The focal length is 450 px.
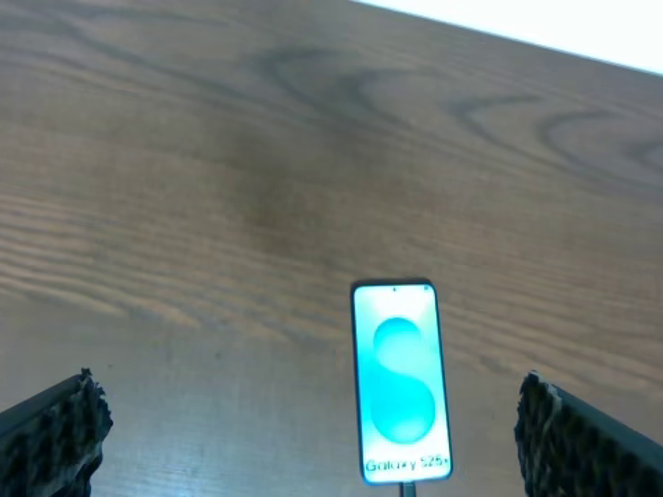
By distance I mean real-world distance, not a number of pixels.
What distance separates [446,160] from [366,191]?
8.7 centimetres

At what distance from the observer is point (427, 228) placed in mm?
414

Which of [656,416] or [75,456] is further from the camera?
[656,416]

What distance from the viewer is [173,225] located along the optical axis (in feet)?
1.230

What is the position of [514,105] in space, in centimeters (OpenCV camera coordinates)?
(18.7, -14.6, 46.4)

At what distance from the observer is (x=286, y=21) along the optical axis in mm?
440

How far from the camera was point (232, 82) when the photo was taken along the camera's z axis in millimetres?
415

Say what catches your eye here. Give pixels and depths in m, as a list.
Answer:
- phone [397,380]: 0.369 m

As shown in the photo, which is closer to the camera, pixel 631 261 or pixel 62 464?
pixel 62 464

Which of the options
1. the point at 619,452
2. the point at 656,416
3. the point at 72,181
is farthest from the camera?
the point at 656,416

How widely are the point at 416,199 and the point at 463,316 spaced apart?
11.4 centimetres

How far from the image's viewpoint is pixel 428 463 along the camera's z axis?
35.9 cm

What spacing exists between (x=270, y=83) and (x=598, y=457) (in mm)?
408

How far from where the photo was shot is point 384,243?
404 millimetres

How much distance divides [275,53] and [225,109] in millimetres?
78

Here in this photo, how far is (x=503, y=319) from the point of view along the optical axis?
40.7cm

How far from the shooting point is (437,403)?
370mm

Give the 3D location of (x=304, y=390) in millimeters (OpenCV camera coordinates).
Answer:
(-22, 115, 363)
